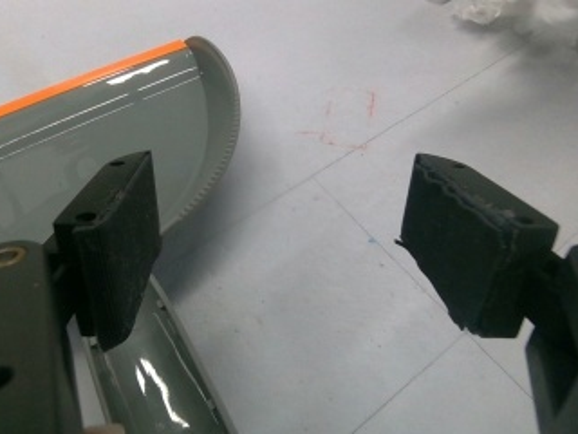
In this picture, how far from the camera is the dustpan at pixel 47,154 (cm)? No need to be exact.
19 cm
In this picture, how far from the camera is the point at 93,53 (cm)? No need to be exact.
24 cm
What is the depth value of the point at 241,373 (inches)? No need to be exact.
6 in
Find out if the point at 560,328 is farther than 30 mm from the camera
yes
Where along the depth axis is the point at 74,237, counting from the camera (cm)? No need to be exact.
7 cm
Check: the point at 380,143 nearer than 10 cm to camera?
no
